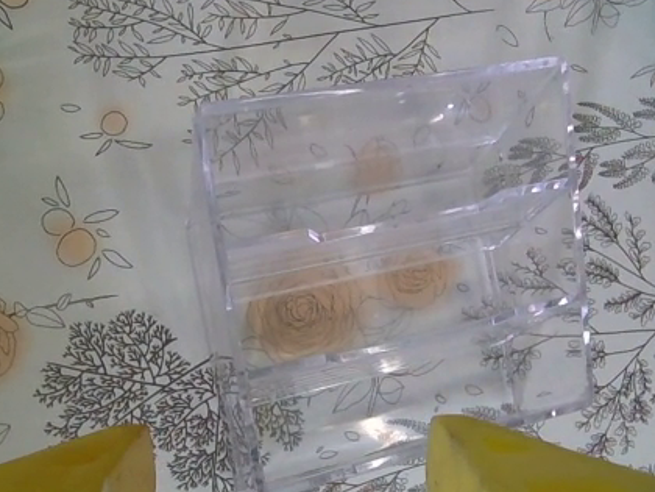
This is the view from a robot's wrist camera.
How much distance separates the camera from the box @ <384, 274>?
21.8 centimeters
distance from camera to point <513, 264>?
23.2 centimeters
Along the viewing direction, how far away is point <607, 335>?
24.3 centimeters
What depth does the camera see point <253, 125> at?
20.6 centimeters
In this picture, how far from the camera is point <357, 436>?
21.2 centimeters
